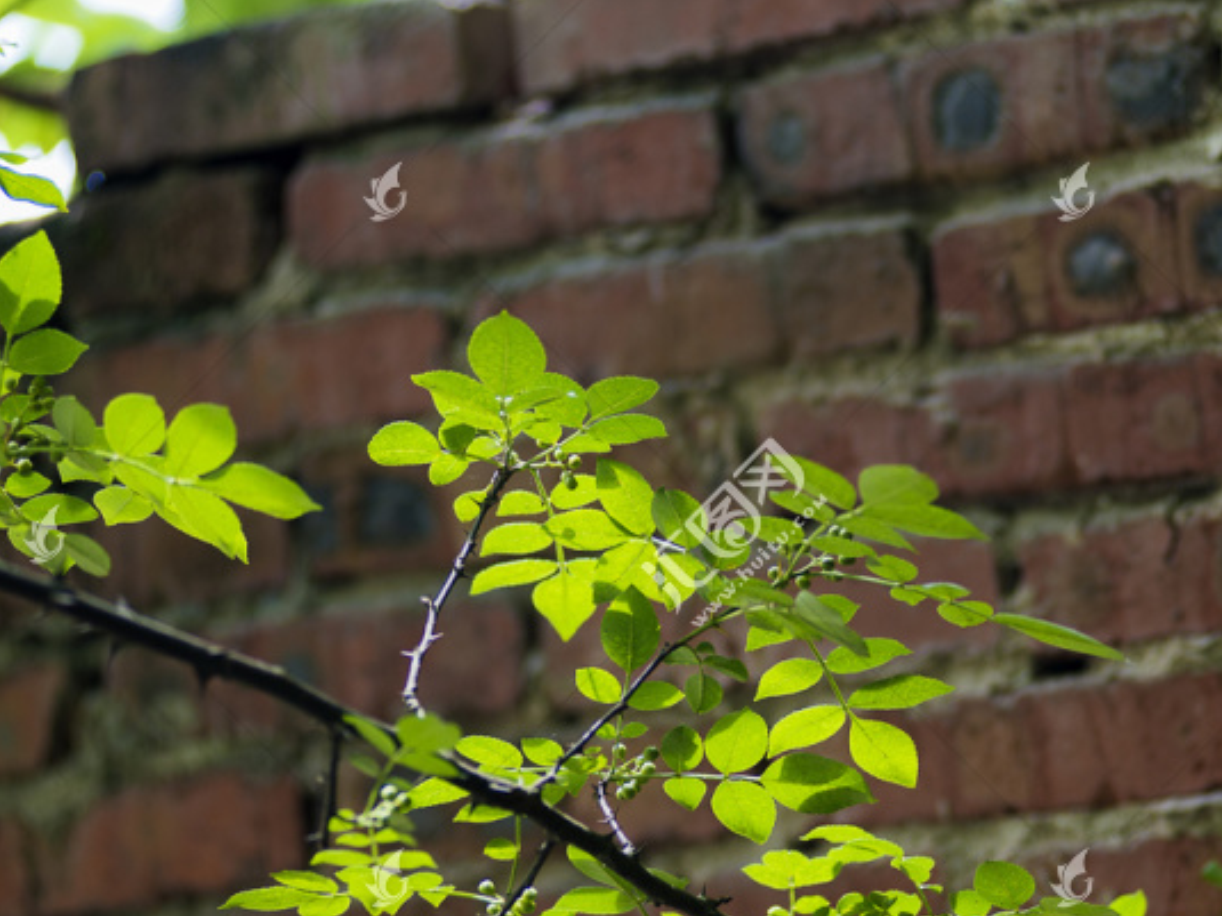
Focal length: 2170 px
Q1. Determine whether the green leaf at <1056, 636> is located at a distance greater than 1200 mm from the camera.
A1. Nope

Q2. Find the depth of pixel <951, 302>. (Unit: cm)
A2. 103.4

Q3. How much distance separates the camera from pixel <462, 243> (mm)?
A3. 1096

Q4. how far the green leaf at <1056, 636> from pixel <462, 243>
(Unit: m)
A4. 0.476

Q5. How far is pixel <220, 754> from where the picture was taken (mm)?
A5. 1096

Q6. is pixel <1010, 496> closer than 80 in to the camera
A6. Yep

